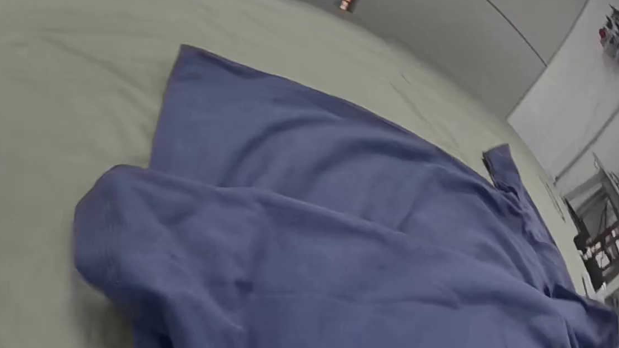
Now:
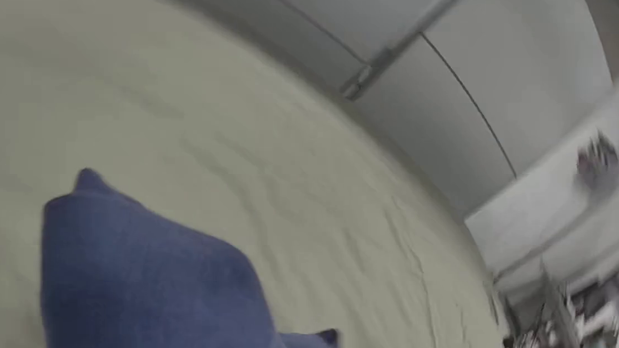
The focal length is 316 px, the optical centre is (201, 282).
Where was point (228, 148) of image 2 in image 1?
[175, 30]
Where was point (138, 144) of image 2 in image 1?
[62, 45]
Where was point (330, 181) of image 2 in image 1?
[319, 51]
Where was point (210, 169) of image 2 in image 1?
[150, 47]
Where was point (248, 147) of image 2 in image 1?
[202, 27]
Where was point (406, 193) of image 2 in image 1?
[423, 73]
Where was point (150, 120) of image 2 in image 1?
[78, 27]
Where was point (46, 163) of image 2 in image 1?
out of view
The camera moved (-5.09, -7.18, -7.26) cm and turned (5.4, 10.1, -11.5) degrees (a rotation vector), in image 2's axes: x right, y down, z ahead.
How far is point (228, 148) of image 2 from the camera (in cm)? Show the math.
Same point in image 1: (175, 30)
Lens distortion: too large to triangulate
Depth by eye ≈ 32.5 cm
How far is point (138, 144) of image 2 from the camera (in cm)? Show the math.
Same point in image 1: (62, 45)
Lens distortion: too large to triangulate
Depth by eye ≈ 26.4 cm
